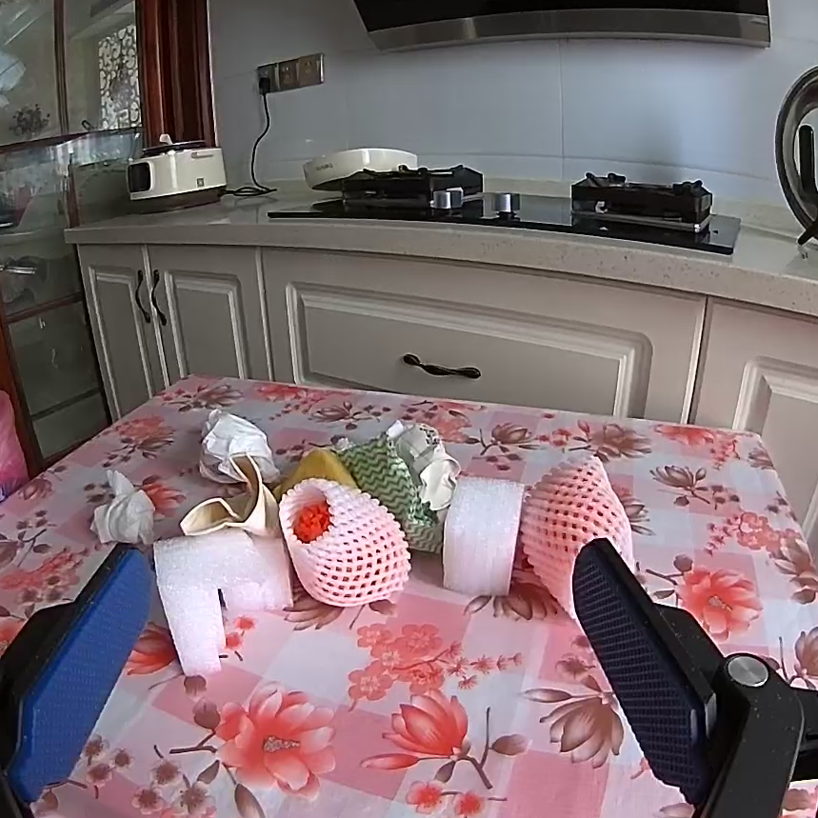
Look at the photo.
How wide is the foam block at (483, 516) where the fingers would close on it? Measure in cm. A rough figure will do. 5 cm.
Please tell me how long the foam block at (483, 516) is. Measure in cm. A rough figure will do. 9 cm.
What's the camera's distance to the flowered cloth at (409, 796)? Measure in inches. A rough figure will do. 10 in.
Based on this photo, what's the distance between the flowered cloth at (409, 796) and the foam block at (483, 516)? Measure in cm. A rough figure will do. 20 cm.
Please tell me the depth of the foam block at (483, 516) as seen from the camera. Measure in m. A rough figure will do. 0.39 m.
